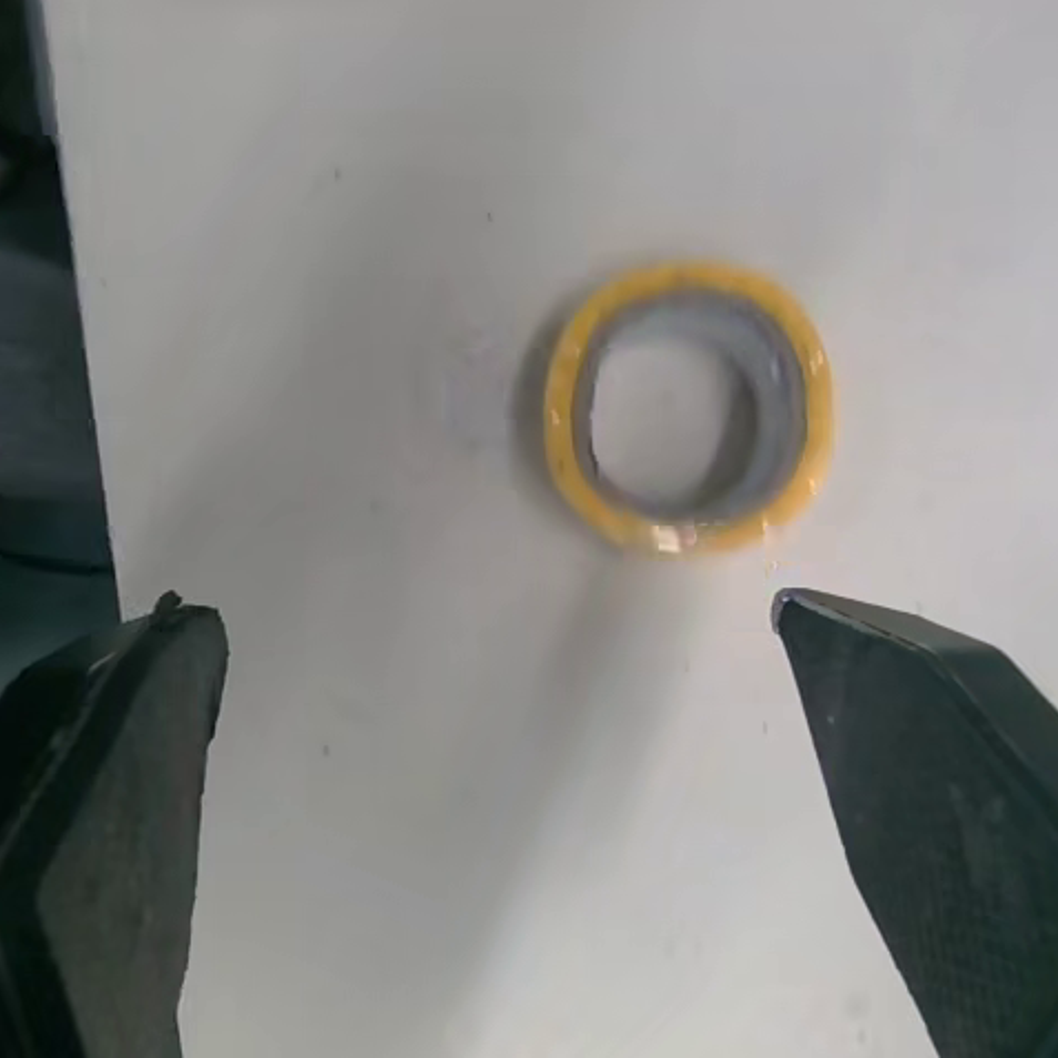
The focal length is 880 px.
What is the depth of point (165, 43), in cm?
16.0
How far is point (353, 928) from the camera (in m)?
0.147
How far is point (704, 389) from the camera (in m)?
0.147
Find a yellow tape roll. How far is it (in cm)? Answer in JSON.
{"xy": [615, 520], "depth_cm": 14.4}
